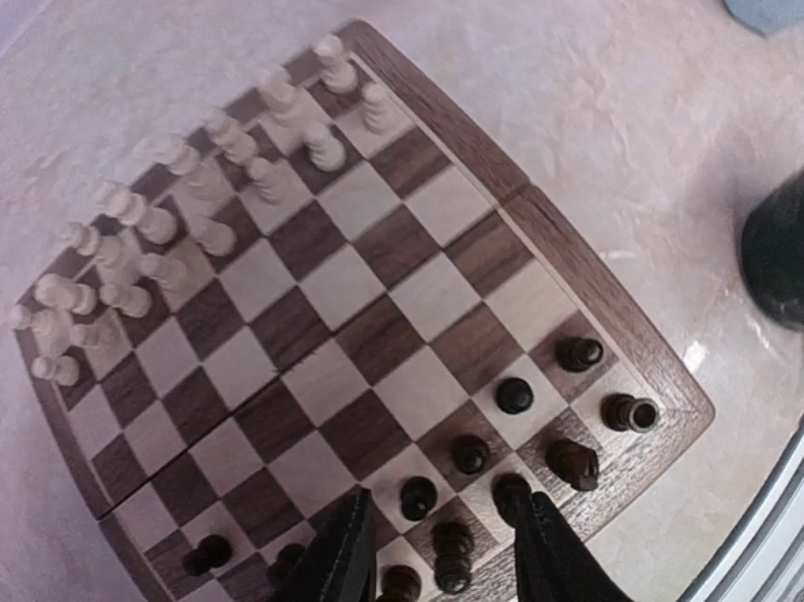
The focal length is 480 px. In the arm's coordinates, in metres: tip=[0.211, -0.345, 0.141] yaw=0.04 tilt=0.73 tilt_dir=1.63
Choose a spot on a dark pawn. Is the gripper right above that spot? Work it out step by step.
Dark pawn: pixel (213, 550)
Spot straight below the gripper: (447, 461)
Error right in the picture ~ -0.106 m
Error up in the picture ~ -0.047 m
Picture right, in the arm's axes = (cos(yaw), sin(yaw)) = (cos(0.04), sin(0.04)) = (0.999, 0.040)
Picture up, in the arm's axes = (-sin(yaw), cos(yaw)) = (-0.040, 0.999)
Move = error right * picture right + error up * picture up = -0.106 * (0.999, 0.040) + (-0.047) * (-0.040, 0.999) = (-0.104, -0.051) m
New position = tip + move = (0.211, -0.345) + (-0.104, -0.051) = (0.107, -0.396) m
Distance to move = sqrt((-0.104)**2 + (-0.051)**2) = 0.116 m
Lined up (within 0.02 m)? 0.116 >= 0.02, so no
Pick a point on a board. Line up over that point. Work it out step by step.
Board: pixel (319, 362)
Spot straight below the gripper: (447, 461)
Error right in the picture ~ -0.054 m
Error up in the picture ~ 0.042 m
Picture right, in the arm's axes = (cos(yaw), sin(yaw)) = (cos(0.04), sin(0.04)) = (0.999, 0.040)
Picture up, in the arm's axes = (-sin(yaw), cos(yaw)) = (-0.040, 0.999)
Move = error right * picture right + error up * picture up = -0.054 * (0.999, 0.040) + 0.042 * (-0.040, 0.999) = (-0.056, 0.040) m
New position = tip + move = (0.211, -0.345) + (-0.056, 0.040) = (0.155, -0.305) m
Distance to move = sqrt((-0.056)**2 + 0.040**2) = 0.069 m
Lined up already (within 0.02 m)? 0.069 >= 0.02, so no
